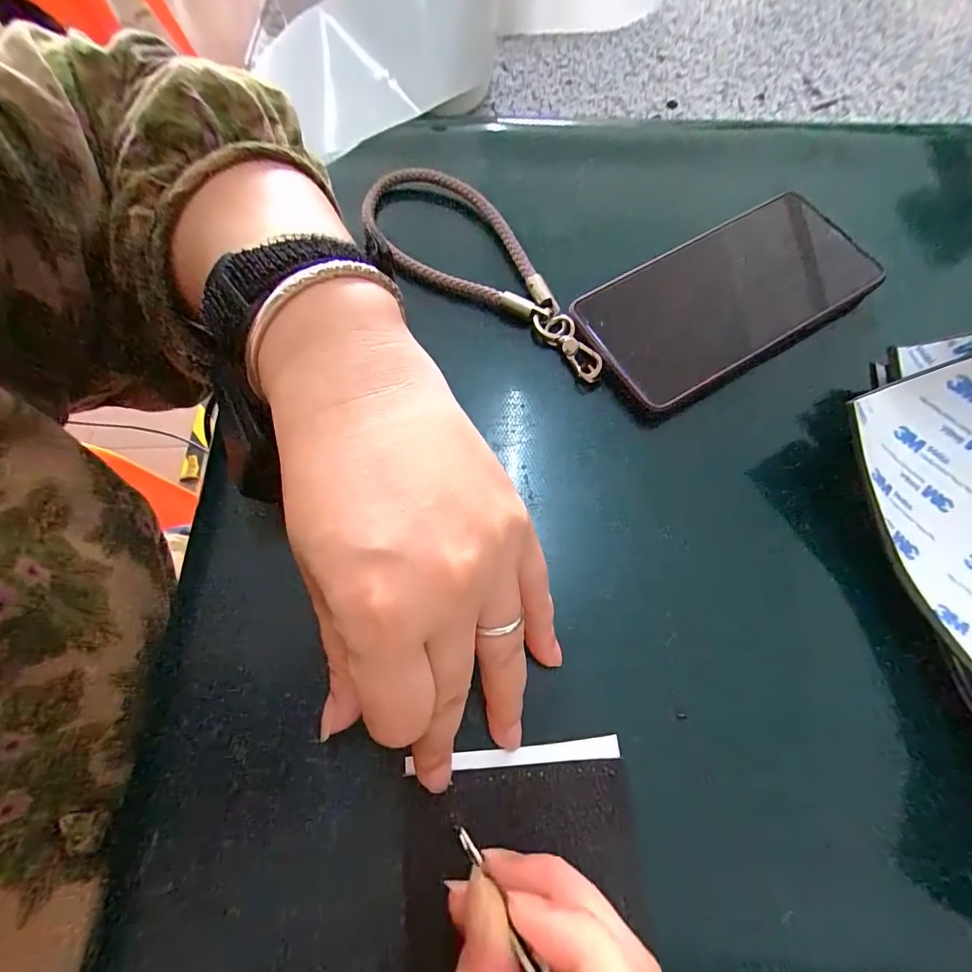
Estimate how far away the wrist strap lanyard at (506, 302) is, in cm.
26.1
